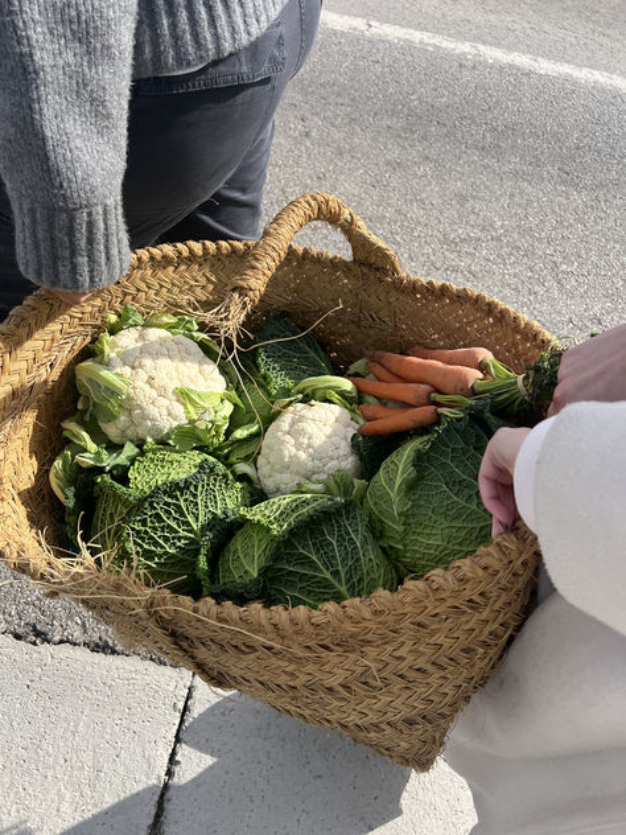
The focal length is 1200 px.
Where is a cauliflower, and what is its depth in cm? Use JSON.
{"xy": [156, 381], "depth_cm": 131.0}
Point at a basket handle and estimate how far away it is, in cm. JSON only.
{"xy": [280, 249], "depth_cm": 123.1}
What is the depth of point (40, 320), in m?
1.252
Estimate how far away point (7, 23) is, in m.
1.000
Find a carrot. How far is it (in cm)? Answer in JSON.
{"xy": [429, 373], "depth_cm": 130.2}
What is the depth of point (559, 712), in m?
1.053
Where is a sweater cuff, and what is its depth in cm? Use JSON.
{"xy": [70, 245], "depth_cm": 113.3}
